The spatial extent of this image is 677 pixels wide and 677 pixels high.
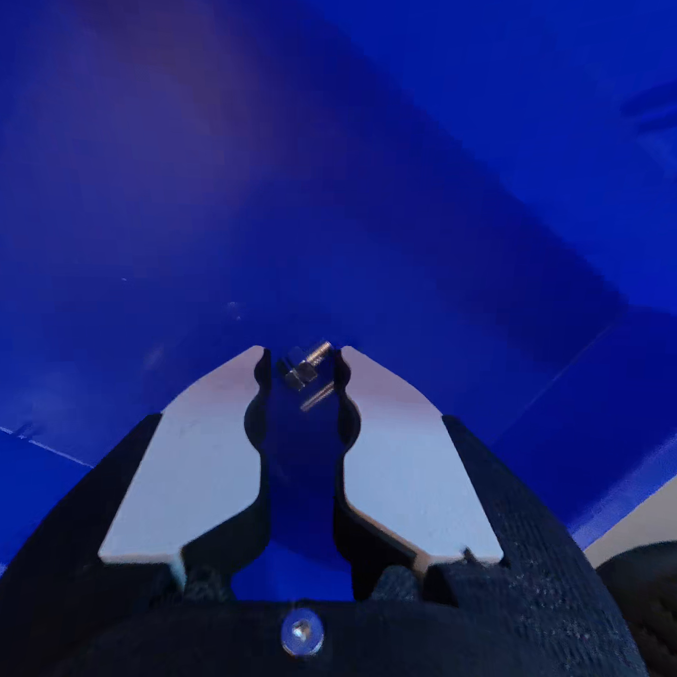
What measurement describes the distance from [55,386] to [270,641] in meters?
0.14

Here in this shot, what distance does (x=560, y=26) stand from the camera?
3.30 inches

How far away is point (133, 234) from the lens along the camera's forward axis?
0.415 feet

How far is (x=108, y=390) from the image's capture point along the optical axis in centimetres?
14.0

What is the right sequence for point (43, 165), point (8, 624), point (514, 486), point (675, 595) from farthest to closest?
1. point (675, 595)
2. point (43, 165)
3. point (514, 486)
4. point (8, 624)

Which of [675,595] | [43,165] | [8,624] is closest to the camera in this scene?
[8,624]

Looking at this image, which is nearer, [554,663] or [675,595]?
[554,663]

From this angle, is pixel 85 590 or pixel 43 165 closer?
pixel 85 590

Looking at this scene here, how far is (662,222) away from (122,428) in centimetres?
19.4

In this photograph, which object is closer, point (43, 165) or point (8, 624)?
point (8, 624)

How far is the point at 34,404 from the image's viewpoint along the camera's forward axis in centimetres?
13.6

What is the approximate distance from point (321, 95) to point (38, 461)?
0.561 ft

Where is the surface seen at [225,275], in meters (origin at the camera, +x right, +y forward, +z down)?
(-0.042, 0.136, -0.022)

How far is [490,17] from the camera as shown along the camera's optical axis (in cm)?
9.1

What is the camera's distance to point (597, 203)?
0.12m

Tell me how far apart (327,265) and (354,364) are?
4.4cm

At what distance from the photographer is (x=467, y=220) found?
0.15 m

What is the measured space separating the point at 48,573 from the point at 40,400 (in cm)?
11.2

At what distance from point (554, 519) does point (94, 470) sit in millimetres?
92

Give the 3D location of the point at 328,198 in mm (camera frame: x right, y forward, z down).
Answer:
(-4, 135, -47)

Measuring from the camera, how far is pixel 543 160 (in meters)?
0.12

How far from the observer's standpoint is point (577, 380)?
6.54 inches

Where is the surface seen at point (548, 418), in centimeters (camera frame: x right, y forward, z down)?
(8.9, 16.6, 3.5)
